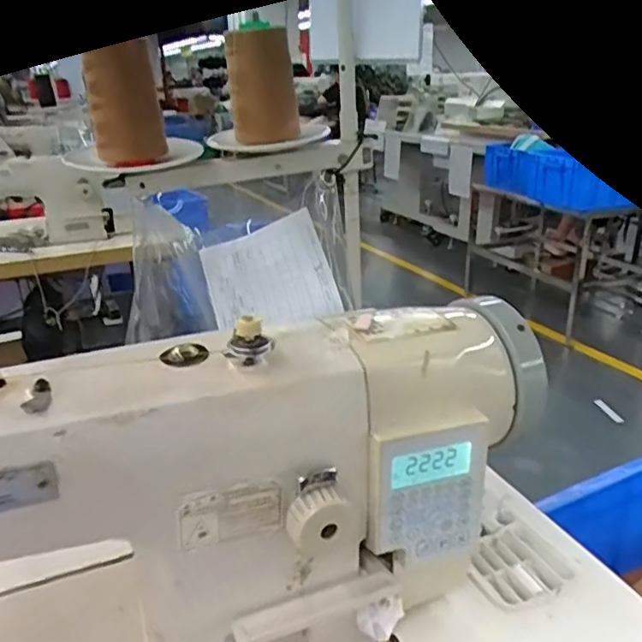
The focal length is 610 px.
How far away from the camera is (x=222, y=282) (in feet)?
2.316

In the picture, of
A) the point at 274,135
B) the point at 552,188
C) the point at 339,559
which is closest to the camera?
the point at 339,559

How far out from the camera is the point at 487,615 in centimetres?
45.9

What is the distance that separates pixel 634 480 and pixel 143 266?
0.611 metres

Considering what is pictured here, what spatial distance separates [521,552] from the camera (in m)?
0.517

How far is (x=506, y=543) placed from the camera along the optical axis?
52.6 cm

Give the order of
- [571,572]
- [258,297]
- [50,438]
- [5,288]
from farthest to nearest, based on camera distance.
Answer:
[5,288] > [258,297] > [571,572] > [50,438]

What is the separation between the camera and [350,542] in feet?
1.328

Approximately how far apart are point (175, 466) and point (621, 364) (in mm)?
2234

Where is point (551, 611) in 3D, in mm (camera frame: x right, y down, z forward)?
(171, 216, 456)

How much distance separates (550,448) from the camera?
6.281 feet

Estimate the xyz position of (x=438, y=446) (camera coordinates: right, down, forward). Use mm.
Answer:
(76, 81, 396)

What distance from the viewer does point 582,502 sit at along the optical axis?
686 mm

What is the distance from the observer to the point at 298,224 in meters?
0.688

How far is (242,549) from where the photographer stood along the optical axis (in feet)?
1.240

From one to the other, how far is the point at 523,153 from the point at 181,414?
240.7 cm

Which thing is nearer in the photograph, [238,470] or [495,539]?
[238,470]

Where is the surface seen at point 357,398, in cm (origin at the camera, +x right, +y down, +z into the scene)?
(2.2, 4.8, 37.8)

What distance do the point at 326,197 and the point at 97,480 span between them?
0.419m

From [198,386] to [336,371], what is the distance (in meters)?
0.083

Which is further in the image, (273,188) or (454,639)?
(273,188)

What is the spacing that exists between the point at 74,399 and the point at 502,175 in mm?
2493

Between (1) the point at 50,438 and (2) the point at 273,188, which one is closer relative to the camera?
(1) the point at 50,438
